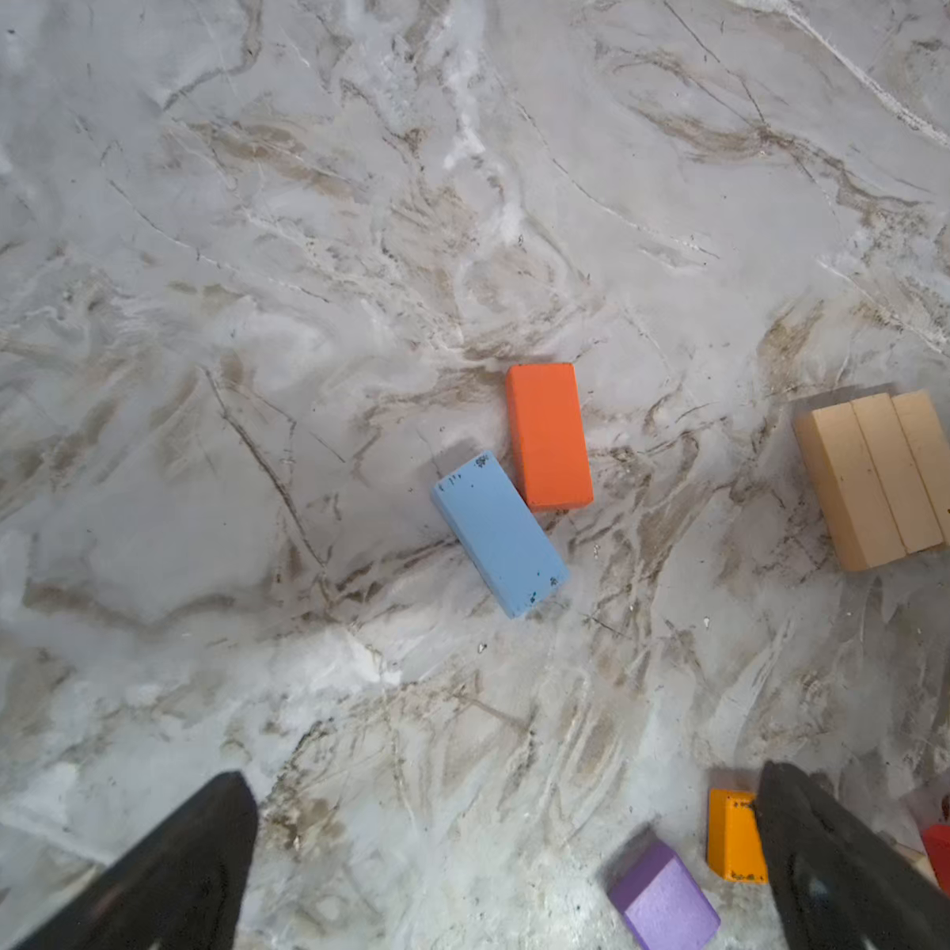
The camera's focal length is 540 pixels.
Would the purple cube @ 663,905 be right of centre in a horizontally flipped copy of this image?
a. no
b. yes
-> a
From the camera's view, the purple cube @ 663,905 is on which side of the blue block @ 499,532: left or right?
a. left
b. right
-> b
